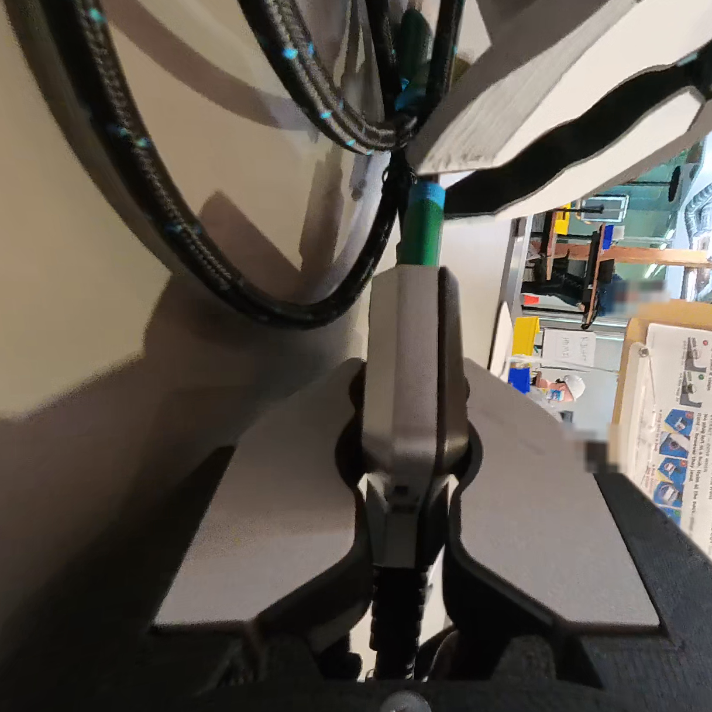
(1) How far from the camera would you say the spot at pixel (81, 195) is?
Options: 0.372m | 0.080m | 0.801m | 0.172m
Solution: 0.080m
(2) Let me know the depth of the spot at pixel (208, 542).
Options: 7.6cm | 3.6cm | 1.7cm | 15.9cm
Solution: 7.6cm
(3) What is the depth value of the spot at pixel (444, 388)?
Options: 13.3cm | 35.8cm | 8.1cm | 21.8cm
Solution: 8.1cm
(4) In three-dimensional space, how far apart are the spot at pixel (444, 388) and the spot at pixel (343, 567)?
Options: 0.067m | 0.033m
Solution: 0.033m
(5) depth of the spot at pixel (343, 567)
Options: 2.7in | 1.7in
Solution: 2.7in
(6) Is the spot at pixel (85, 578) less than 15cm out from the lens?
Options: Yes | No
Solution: Yes
